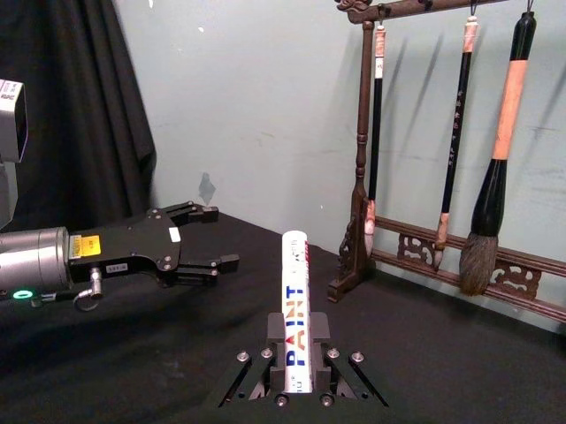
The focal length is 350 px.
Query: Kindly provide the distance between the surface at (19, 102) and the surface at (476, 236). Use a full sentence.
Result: In the real scene, the surface at (19, 102) and the surface at (476, 236) are separated by 38.0 cm, point to point.
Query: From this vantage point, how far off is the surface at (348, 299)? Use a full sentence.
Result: The surface at (348, 299) is at a depth of 45.3 cm.
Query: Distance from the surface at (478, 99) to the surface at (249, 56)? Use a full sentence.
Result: A string stretched from the surface at (249, 56) to the surface at (478, 99) would measure 37.5 cm.
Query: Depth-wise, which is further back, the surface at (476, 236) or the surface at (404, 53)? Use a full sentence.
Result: For the surface at (476, 236) versus the surface at (404, 53), the deeper object is the surface at (404, 53).
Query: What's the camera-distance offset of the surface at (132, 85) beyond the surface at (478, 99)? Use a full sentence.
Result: Along the optical axis, the surface at (132, 85) is offset behind the surface at (478, 99) by 49.1 cm.
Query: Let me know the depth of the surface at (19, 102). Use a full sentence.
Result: The distance from the camera to the surface at (19, 102) comes out to 21.7 cm.
